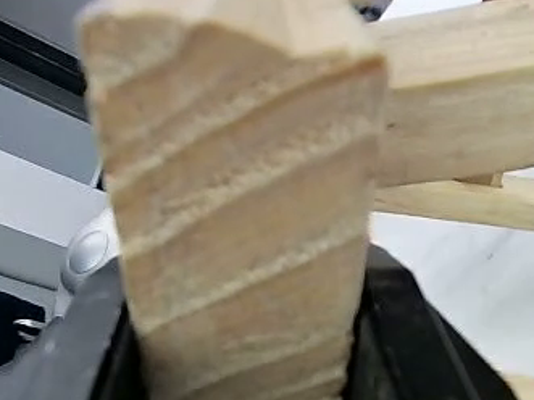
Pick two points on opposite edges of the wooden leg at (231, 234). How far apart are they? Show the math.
True size ≈ 3.2 cm
Opposite edges: (122, 256), (369, 208)
Apparent size = √((369 − 122)² + (256 − 208)²) = 252 px
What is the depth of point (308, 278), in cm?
6.2
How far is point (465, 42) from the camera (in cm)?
7.9
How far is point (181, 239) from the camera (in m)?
0.061
